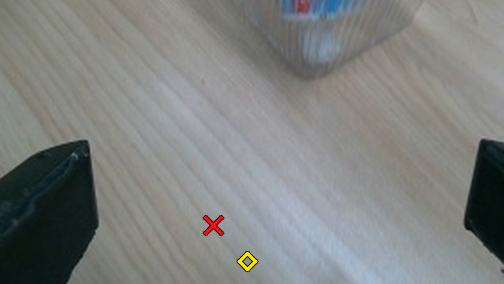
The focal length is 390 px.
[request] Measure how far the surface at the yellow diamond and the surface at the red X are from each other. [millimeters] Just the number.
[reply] 22
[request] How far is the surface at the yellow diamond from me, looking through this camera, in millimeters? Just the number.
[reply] 172
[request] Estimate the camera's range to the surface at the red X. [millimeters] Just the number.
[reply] 179
